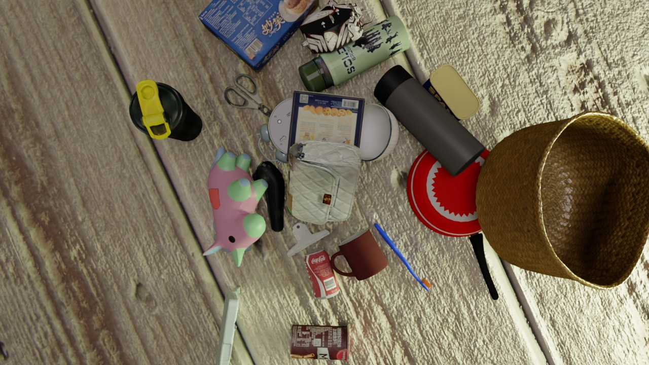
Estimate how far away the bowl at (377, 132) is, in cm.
96.1
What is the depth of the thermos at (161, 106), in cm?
88.8
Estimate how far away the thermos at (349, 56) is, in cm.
97.0
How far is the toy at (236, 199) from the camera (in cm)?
94.7
